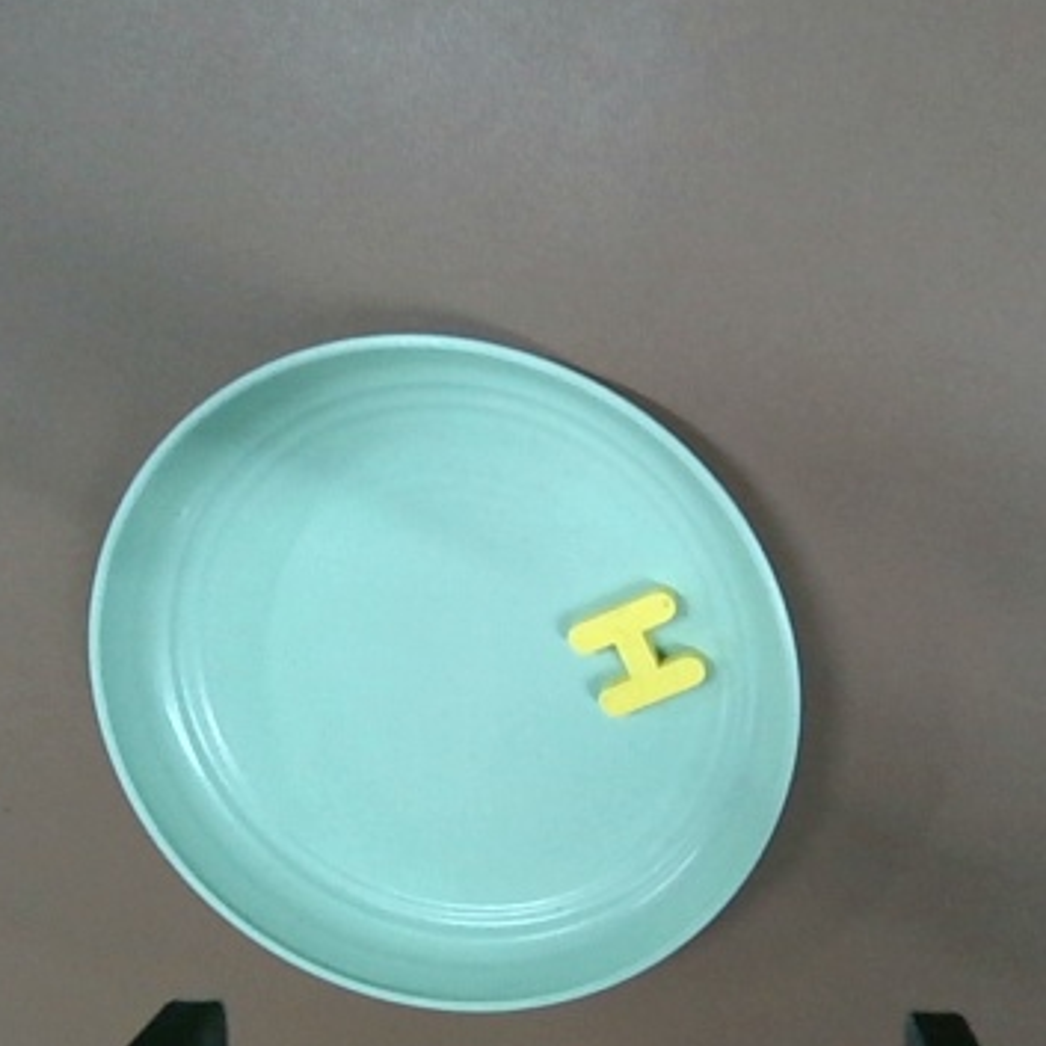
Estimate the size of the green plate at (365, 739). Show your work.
True span ≈ 19.7 cm
Edge pixels: (119, 509), (768, 834)
Span in pixels = √((768 - 119)² + (834 - 509)²) = 726 px
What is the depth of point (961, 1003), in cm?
36.0
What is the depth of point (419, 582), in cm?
32.9
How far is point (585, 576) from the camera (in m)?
0.324
